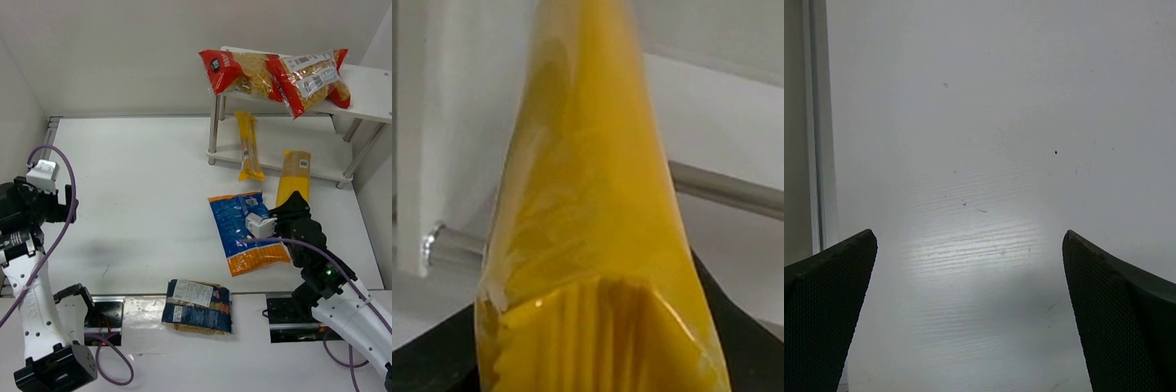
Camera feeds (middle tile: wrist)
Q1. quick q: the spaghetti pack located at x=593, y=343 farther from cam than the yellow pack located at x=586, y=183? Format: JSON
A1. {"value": false}

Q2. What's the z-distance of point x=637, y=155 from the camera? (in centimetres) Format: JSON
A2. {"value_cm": 10.4}

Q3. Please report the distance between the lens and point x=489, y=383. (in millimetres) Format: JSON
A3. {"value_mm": 72}

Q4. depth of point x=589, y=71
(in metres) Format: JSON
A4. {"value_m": 0.126}

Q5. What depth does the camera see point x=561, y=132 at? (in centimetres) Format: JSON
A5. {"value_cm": 10.7}

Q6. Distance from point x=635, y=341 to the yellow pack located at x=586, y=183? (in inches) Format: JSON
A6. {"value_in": 1.1}

